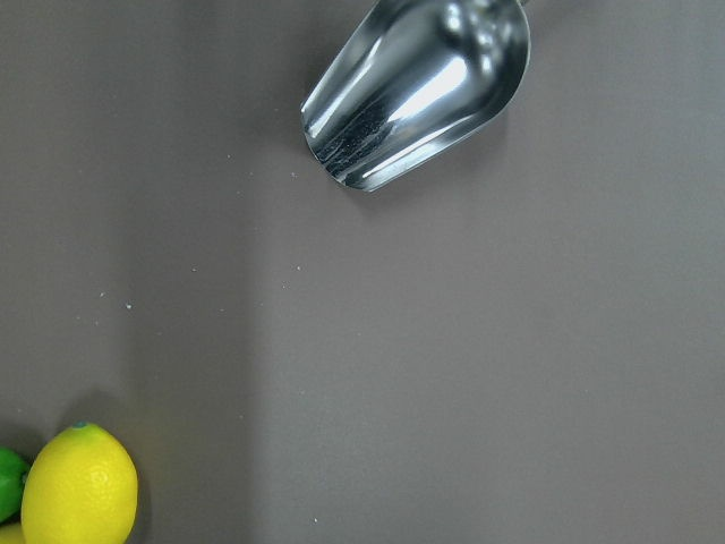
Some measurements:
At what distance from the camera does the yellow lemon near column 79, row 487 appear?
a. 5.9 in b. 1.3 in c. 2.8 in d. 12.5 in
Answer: d. 12.5 in
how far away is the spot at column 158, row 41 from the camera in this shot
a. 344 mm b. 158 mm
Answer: a. 344 mm
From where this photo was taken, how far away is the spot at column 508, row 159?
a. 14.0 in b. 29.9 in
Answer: a. 14.0 in
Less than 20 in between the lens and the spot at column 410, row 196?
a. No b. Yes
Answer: b. Yes
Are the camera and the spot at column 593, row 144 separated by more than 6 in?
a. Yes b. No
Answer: a. Yes
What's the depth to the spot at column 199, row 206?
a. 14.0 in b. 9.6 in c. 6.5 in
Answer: a. 14.0 in
